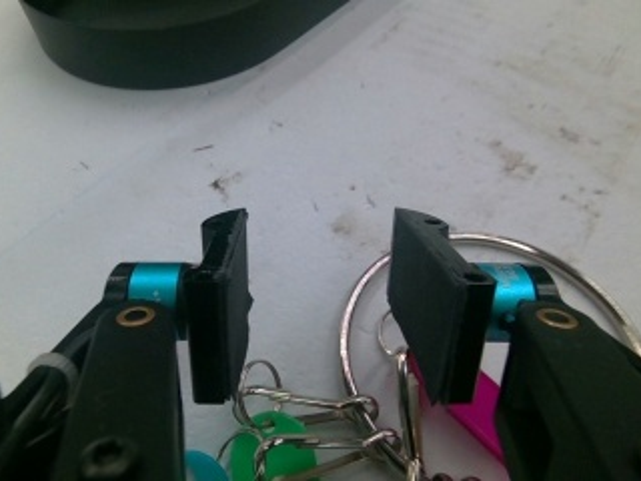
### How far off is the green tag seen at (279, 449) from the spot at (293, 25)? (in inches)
7

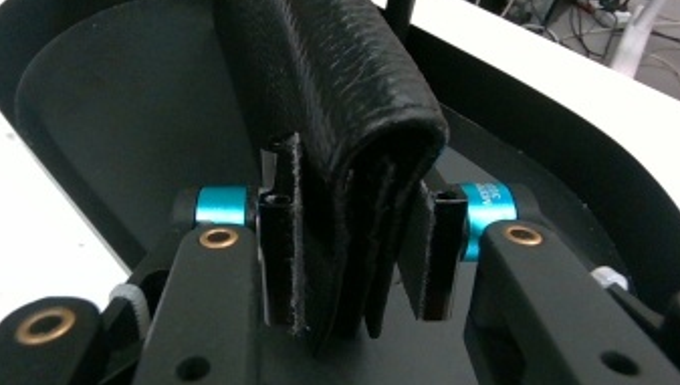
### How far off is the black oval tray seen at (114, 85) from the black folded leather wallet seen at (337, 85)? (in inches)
6

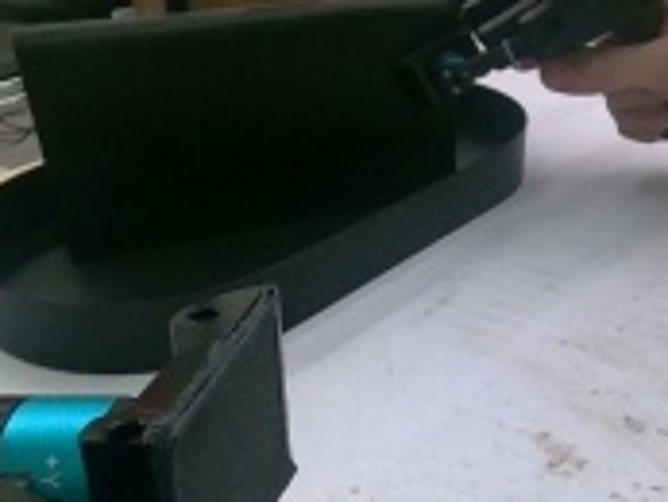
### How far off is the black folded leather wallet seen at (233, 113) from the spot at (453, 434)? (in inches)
8

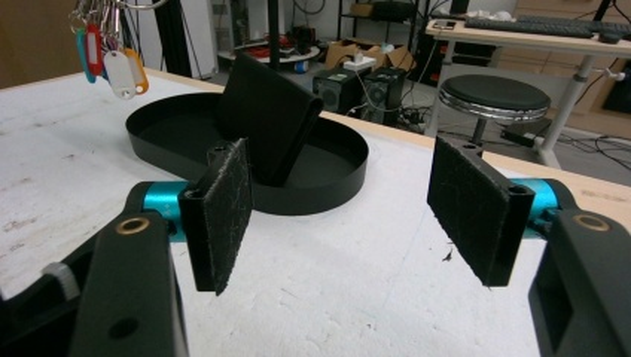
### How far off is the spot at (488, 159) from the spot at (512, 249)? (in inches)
14

